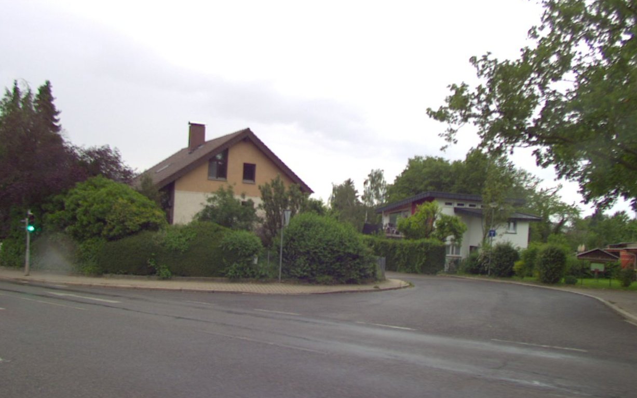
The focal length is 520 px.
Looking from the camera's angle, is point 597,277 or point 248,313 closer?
point 248,313

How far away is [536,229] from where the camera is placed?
53159 mm

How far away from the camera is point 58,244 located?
967 inches

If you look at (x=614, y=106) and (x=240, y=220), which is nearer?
(x=614, y=106)

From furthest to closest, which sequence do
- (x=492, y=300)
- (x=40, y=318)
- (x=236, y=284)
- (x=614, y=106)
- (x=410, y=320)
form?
(x=236, y=284) > (x=492, y=300) > (x=614, y=106) > (x=410, y=320) > (x=40, y=318)

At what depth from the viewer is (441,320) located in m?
11.5

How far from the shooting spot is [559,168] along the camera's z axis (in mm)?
27174

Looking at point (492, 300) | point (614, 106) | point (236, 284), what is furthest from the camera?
point (236, 284)

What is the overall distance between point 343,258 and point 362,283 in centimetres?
169

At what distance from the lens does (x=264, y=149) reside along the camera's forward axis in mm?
35872

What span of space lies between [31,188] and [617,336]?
26294 millimetres

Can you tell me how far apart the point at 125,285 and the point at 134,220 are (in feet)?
11.0

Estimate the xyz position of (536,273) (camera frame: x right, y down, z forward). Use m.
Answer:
(12.92, 4.31, 31.00)

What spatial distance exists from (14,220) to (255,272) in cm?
1675

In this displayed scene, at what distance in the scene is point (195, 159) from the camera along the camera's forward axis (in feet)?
118

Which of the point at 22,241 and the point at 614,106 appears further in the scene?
the point at 22,241

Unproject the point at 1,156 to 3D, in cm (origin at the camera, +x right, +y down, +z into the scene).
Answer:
(-1917, -251, 3085)

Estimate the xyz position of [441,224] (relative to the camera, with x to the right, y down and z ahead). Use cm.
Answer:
(863, 181, 3661)

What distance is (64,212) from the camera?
24.4 metres

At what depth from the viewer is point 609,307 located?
18139 mm

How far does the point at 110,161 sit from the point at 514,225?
33.1 metres

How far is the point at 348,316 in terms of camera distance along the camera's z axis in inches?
469

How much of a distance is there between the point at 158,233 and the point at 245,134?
13.4 metres
